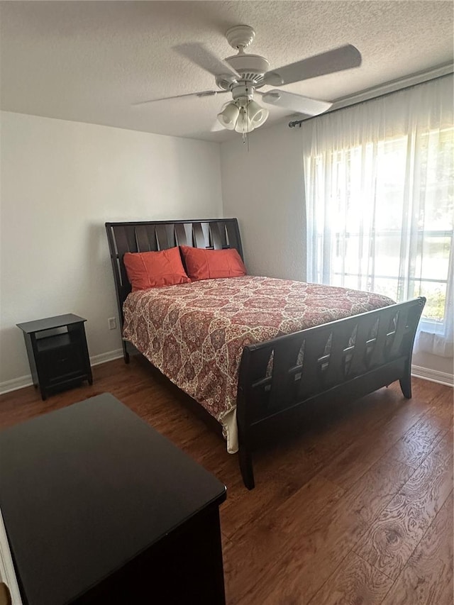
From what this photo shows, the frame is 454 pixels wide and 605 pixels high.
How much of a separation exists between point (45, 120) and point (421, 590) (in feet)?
12.7

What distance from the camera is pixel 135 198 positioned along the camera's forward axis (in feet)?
11.6

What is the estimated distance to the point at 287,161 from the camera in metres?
3.46

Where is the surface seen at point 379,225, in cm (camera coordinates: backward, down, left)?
(-280, -64, -128)

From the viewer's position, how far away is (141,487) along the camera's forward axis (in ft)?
2.18

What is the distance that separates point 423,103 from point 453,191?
0.69m

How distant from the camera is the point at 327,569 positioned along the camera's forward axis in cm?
130

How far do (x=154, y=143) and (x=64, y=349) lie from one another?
2.31 meters

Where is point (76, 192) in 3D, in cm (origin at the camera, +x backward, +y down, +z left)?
(-316, -104, 142)

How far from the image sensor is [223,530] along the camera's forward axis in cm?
150

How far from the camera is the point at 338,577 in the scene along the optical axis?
128 cm

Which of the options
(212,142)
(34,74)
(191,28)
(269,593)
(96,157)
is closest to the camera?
(269,593)

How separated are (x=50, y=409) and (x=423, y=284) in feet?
10.2

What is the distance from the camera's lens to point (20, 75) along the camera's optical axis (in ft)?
6.95

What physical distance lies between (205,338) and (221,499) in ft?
4.50

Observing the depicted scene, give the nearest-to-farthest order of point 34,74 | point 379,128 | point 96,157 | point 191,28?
point 191,28 → point 34,74 → point 379,128 → point 96,157

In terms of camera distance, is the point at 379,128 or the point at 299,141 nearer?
the point at 379,128

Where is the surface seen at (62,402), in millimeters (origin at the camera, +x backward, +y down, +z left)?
(-2705, 811, 1338)

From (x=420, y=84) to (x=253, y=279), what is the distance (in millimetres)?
2033

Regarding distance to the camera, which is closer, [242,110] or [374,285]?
[242,110]

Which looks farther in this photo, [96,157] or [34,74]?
[96,157]

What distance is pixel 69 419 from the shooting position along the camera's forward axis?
3.08 feet

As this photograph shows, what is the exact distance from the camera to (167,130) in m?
3.48
